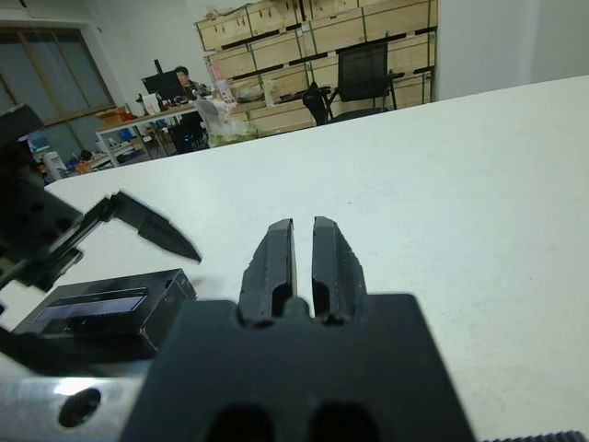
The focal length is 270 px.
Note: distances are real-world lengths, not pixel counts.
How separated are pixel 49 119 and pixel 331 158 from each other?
4664mm

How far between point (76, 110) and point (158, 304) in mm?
5045

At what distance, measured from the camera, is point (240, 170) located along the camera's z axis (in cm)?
47.1

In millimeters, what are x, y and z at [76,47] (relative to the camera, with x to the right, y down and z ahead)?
(-3260, -2710, 3786)

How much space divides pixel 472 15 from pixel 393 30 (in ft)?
1.776

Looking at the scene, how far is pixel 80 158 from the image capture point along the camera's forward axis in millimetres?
3457

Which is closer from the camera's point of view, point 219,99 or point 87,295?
point 87,295

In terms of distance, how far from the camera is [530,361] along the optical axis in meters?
0.122

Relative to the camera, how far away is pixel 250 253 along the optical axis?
0.806 feet

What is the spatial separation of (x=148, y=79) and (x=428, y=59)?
284.5 centimetres

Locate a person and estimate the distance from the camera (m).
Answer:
[181, 78], 3.200 m

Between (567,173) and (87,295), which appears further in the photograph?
(567,173)

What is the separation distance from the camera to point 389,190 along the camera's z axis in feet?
0.959

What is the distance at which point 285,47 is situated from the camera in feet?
7.849

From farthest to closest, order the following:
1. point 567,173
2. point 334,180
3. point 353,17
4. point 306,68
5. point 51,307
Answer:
point 306,68 → point 353,17 → point 334,180 → point 567,173 → point 51,307

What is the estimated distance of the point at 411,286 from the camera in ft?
0.571

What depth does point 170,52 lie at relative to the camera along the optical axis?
3.569 m

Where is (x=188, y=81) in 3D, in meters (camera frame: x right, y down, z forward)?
(-1.381, -1.845, 3.244)
